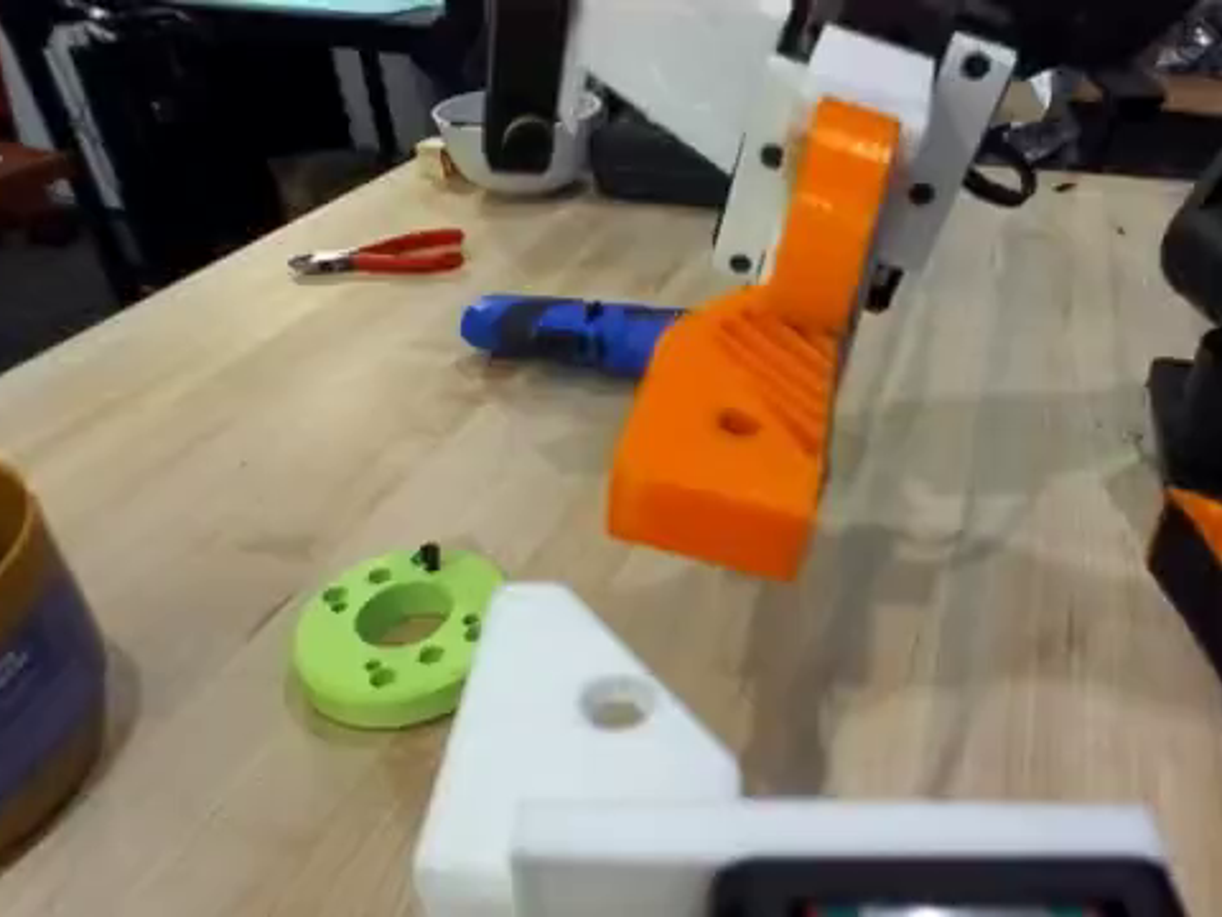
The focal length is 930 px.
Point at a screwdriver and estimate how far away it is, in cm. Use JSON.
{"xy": [571, 324], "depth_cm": 56.3}
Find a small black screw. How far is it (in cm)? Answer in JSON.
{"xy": [423, 554], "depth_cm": 39.7}
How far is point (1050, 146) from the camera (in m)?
1.483
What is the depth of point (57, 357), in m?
0.608
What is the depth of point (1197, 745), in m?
0.347
